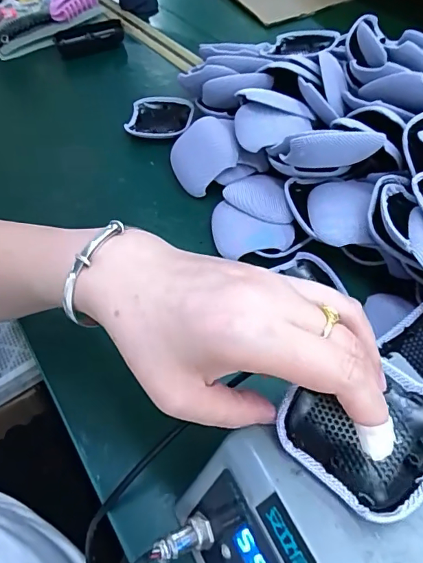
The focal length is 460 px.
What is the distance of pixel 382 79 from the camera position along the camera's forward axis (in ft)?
1.365

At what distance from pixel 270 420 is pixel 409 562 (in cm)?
8.5

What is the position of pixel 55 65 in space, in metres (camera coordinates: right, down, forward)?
(-0.244, -0.338, 0.668)

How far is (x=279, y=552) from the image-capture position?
0.240 meters

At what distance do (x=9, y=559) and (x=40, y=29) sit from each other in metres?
0.699

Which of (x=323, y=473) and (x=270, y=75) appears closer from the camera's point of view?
(x=323, y=473)

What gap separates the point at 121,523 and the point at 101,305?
7.05 inches

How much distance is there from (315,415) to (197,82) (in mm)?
389

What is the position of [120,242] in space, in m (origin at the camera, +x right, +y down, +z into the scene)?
(-0.051, -0.022, 0.252)

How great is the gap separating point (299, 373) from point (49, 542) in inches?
13.00

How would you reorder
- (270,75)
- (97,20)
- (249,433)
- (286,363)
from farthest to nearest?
(97,20) → (270,75) → (249,433) → (286,363)

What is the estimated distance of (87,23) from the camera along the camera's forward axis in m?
0.700

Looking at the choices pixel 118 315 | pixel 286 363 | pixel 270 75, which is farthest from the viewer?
pixel 270 75

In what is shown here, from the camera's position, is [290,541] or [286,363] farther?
[290,541]

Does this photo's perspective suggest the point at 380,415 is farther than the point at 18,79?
No

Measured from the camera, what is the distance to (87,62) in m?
0.686

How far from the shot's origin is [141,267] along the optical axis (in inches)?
9.44

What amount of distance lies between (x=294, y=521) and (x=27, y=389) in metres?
0.602

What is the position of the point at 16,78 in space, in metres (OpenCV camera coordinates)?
(-0.326, -0.340, 0.715)

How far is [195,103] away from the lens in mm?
568

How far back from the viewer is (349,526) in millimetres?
237

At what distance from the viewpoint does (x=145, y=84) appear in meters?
0.624

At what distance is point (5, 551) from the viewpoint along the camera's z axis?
371mm
